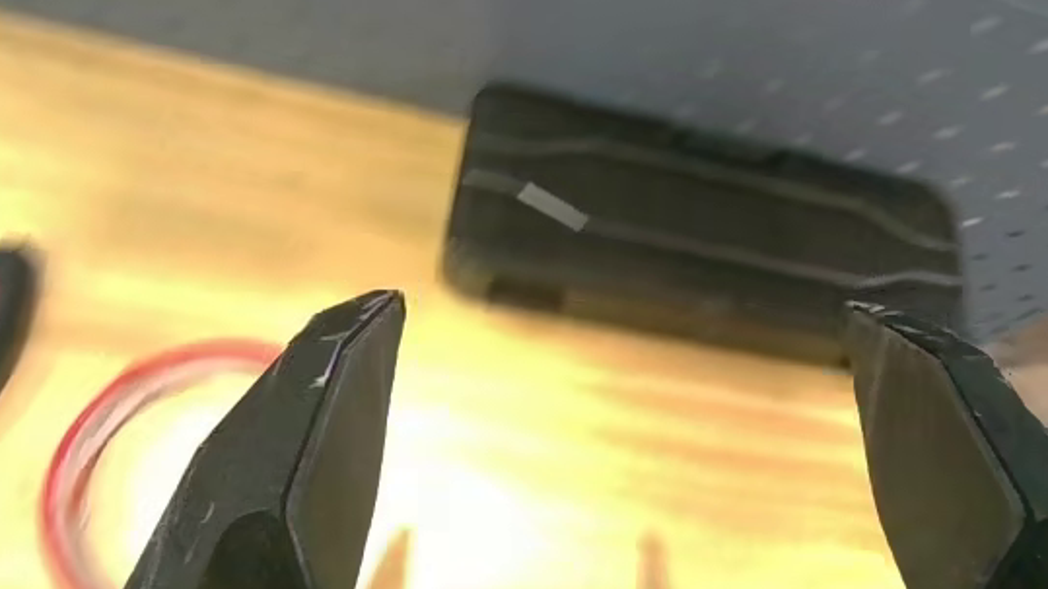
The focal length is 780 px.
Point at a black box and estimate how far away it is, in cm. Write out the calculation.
Position in the image: (700, 224)
Edge pixels: (458, 183), (961, 286)
Size in pixels = √((961 - 458)² + (286 - 183)²) = 513 px
Physical size ≈ 19.4 cm
Distance from the camera = focal length × physical size / size in pixels = 780 × 19.4 / 513 = 29.5 cm
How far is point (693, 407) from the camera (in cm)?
28.3
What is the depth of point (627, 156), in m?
0.286
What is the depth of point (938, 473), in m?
0.095
